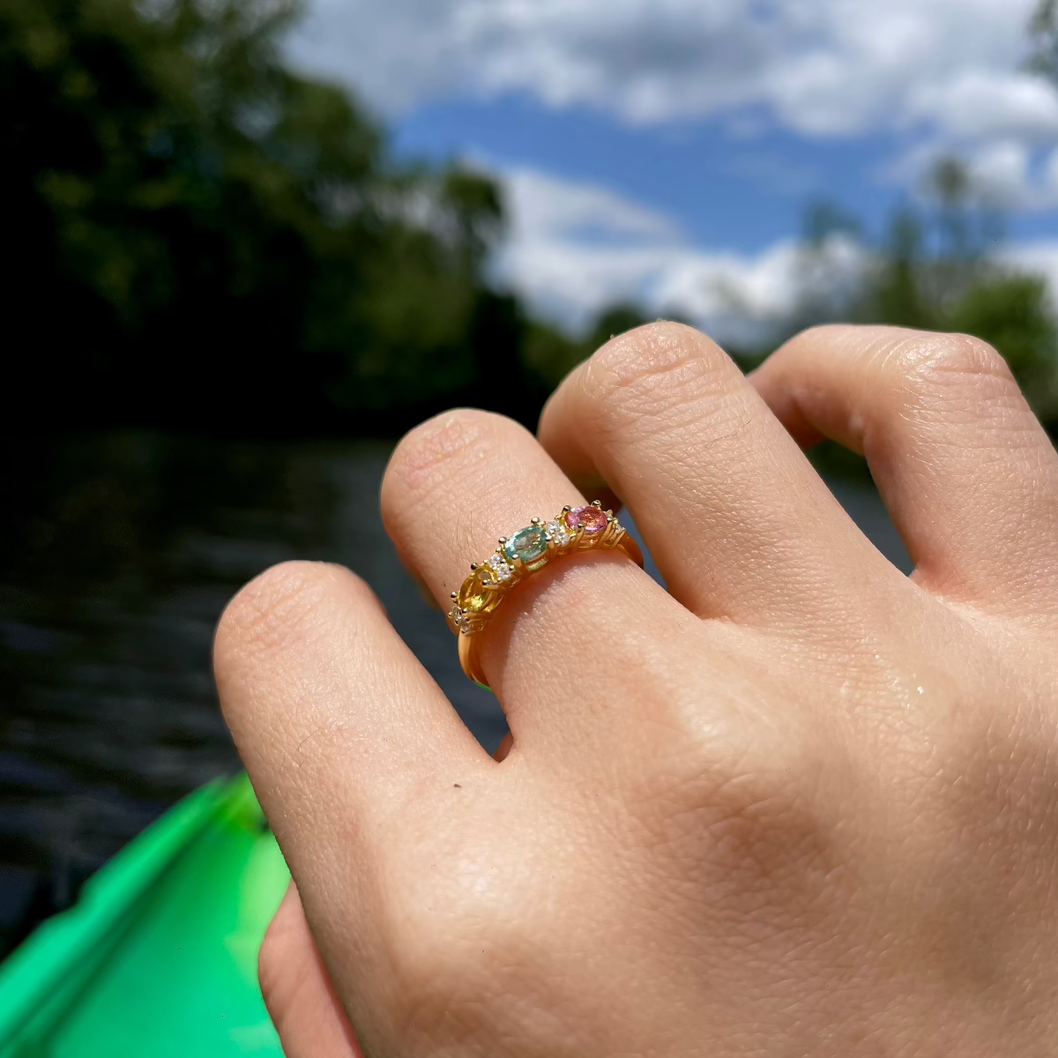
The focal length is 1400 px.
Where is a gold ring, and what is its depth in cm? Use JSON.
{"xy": [527, 564], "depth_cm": 12.7}
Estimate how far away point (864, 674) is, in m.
0.119
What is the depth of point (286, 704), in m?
0.128
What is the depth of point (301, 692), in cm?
12.8
